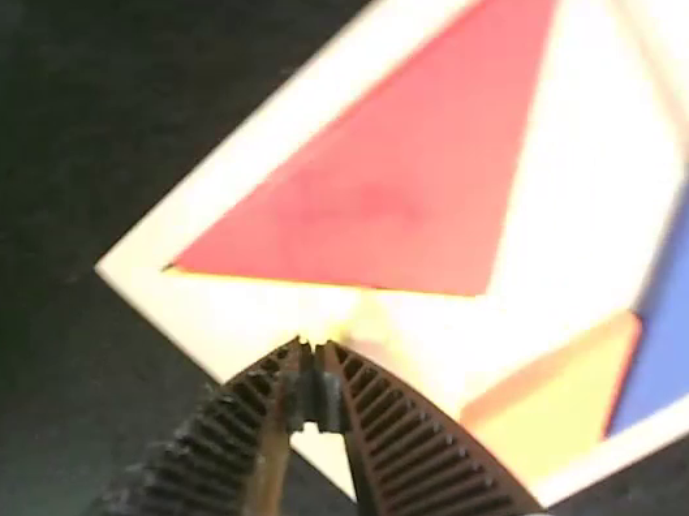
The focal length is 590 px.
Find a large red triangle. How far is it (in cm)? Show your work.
Pixel: (387, 184)
Opposite edges: (350, 107), (490, 274)
Size in pixels = √((490 − 350)² + (274 − 107)²) = 218 px
True size ≈ 4.6 cm
Depth = focal length × true size / size in pixels = 590 × 4.6 / 218 = 12.4 cm
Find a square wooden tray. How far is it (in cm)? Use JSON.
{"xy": [193, 309], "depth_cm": 13.4}
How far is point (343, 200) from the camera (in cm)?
12.1
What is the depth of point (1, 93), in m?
0.11
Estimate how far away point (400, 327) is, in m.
0.14
